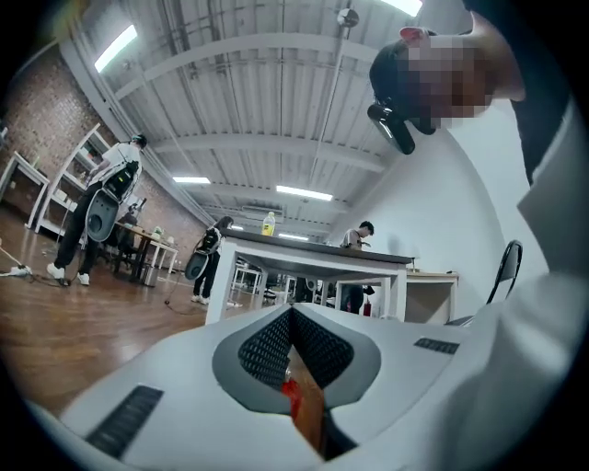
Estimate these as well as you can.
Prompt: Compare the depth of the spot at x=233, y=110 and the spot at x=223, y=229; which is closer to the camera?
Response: the spot at x=223, y=229

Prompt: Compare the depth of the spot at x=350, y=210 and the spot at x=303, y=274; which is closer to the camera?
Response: the spot at x=303, y=274

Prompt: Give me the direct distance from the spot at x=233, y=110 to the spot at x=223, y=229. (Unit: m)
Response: ~2.67m

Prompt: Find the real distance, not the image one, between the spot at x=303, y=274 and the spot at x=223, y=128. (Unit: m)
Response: ~3.08m

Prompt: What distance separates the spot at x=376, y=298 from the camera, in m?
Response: ~2.15m

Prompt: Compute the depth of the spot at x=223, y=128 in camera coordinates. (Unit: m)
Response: ~2.23m

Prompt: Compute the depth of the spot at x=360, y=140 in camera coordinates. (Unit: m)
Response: ~2.15m

